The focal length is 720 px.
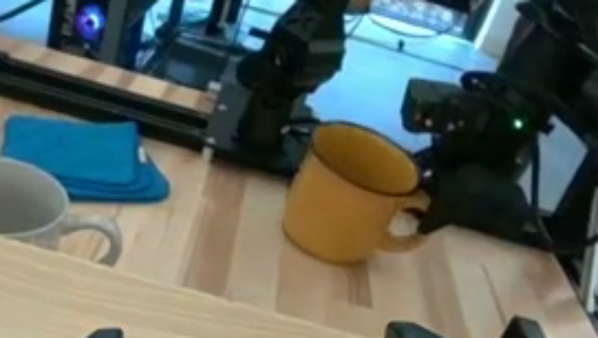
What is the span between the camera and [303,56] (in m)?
0.769

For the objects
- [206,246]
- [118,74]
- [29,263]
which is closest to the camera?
[29,263]

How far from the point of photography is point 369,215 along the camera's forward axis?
68.2 centimetres

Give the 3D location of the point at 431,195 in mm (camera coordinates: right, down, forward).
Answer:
(120, 26, 697)

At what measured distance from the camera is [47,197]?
49.5cm

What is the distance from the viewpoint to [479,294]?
74.7 centimetres

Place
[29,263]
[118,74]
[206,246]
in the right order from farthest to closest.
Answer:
1. [118,74]
2. [206,246]
3. [29,263]

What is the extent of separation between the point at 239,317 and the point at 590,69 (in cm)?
39.8

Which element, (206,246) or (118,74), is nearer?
(206,246)

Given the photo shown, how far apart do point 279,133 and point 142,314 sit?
53.8 cm

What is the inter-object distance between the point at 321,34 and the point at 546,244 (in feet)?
1.217

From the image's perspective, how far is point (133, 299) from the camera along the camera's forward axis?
32.2 cm

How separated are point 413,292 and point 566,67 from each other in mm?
240

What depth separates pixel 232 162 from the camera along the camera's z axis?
32.91 inches

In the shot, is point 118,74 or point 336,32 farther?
point 118,74

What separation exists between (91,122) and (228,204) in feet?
0.710

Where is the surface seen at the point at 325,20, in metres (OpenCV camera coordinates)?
(0.023, -0.151, 0.767)

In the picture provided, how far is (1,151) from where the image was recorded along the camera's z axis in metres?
0.671

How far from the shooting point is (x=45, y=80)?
33.95 inches

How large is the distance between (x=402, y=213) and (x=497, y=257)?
0.549 feet

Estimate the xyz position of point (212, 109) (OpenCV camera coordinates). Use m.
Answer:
(-0.116, -0.078, 0.948)

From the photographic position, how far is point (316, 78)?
0.789 metres
